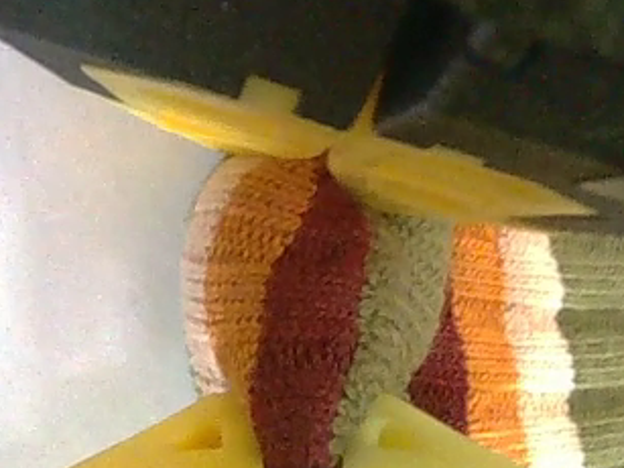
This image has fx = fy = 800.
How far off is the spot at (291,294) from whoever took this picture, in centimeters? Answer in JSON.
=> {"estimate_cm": 8.5}
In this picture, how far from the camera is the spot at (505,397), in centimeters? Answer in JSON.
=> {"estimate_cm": 12.4}
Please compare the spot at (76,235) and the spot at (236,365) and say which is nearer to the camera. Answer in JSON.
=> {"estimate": "spot at (236,365)"}
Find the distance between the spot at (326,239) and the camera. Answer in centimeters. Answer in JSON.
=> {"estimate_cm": 8.8}
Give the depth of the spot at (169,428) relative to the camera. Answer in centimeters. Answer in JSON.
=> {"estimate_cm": 8.3}
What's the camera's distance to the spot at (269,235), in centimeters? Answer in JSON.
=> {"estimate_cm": 8.7}
